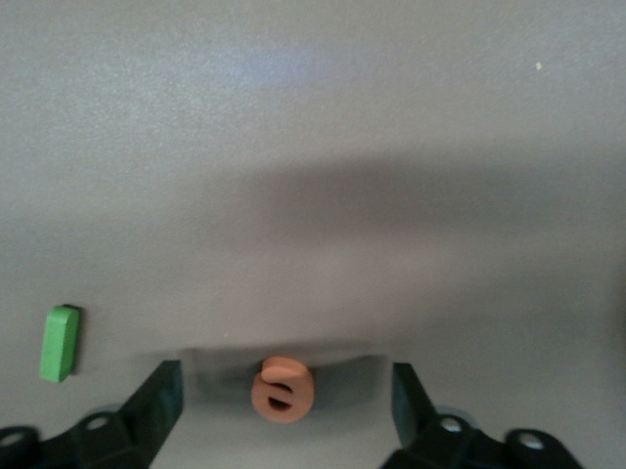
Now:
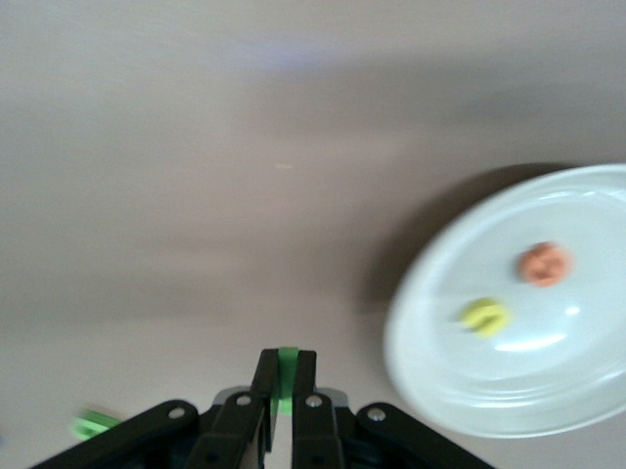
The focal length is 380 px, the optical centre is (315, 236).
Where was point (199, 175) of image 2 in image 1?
[409, 90]
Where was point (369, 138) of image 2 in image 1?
out of view
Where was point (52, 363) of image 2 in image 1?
hidden
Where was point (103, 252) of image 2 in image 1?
[244, 228]
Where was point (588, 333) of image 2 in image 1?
out of view
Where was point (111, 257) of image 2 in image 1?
[256, 236]
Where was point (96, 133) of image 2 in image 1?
[264, 28]
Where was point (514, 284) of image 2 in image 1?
out of view
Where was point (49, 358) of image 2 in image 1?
hidden
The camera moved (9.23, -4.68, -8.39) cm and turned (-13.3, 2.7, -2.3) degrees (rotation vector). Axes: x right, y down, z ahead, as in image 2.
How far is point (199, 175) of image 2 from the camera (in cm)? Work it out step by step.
Match in image 1: (409, 90)
Lens distortion: small
With the camera's turn undone = (409, 90) rotated by (13.3, -2.7, 2.3) degrees = (409, -17)
Parallax in x = 409 - 199 = 210 px
Pixels from centre = 409 - 315 = 94 px
Depth = (focal length * move right - pixels from centre * move ahead) / parallax = (380 * 9.23 - 94 * (-8.39)) / 210 = (3507.4 - (-788.66)) / 210 = 4296.06 / 210 = 20.5 cm
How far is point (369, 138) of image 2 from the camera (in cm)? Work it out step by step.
Match in image 1: out of view, so can't triangulate
Estimated depth ~ 19.6 cm
